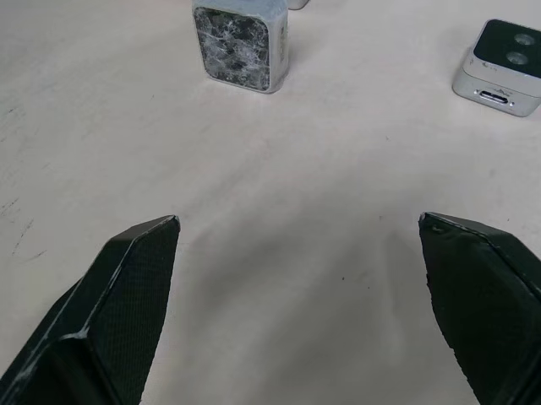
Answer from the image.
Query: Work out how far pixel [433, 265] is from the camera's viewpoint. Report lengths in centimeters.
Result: About 9.0 centimeters
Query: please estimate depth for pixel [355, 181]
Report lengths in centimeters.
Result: About 14.8 centimeters
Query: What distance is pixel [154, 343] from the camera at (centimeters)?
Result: About 7.9 centimeters
